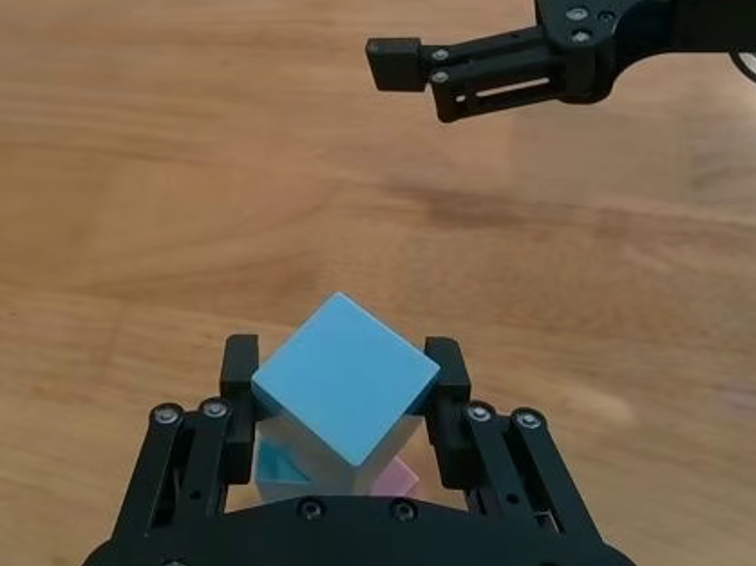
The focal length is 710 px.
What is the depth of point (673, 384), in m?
0.247
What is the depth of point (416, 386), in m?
0.156
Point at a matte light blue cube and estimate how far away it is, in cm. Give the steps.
Location: (339, 387)
Edge pixels: (293, 455), (390, 331)
Apparent size = sqrt((390 - 293)**2 + (455 - 331)**2) = 157 px
Actual size ~ 3.7 cm
Distance from the camera = focal length * actual size / apparent size = 710 * 3.7 / 157 = 16.7 cm
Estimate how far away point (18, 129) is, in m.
0.362
